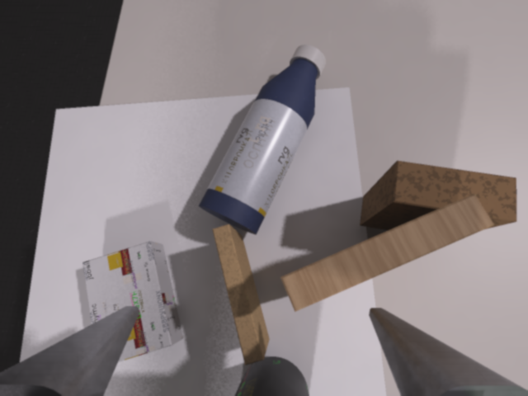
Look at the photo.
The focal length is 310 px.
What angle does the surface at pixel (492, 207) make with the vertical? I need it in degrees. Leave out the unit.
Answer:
90
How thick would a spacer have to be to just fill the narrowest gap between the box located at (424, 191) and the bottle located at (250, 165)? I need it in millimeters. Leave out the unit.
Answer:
67
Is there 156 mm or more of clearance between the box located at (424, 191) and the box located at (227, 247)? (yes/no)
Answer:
No
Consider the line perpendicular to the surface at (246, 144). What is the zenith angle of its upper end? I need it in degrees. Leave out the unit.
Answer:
18
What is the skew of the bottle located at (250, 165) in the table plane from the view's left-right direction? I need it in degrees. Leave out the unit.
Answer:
64
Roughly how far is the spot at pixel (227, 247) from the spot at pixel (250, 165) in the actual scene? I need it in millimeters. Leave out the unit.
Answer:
65
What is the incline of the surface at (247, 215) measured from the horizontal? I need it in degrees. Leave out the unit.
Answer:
41
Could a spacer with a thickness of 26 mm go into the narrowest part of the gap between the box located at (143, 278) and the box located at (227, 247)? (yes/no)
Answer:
Yes
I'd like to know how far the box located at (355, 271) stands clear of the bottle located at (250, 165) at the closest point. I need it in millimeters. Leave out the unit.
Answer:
39
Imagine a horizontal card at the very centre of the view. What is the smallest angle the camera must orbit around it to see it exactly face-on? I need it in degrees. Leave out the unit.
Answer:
15
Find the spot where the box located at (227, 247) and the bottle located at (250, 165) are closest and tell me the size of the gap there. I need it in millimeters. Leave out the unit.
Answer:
5
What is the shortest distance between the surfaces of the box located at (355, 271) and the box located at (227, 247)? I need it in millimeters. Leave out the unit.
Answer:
25
